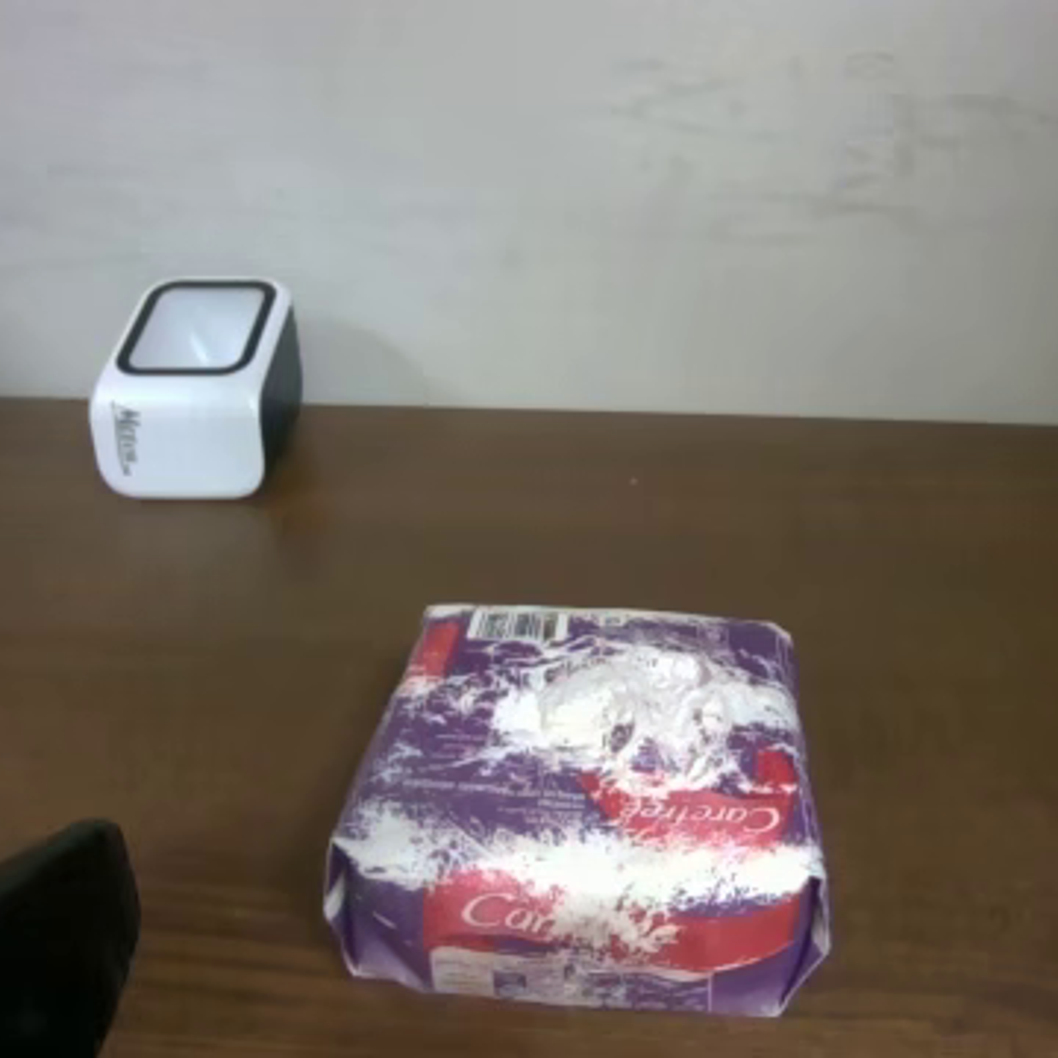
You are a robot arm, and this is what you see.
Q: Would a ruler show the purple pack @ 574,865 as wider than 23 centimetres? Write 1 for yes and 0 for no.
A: 0
